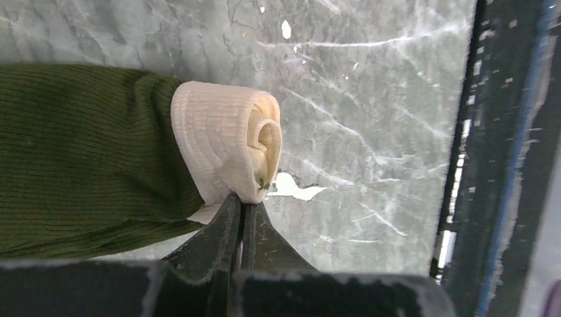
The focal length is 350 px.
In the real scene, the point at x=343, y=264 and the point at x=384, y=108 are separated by 10 cm, point to point.
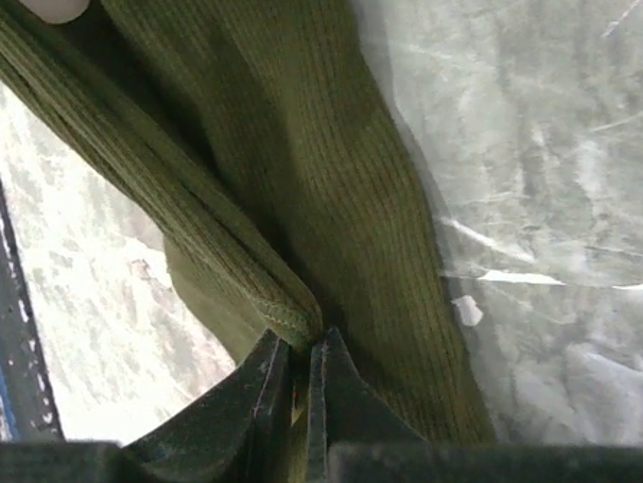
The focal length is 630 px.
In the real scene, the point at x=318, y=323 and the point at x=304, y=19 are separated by 7 cm, point to point.
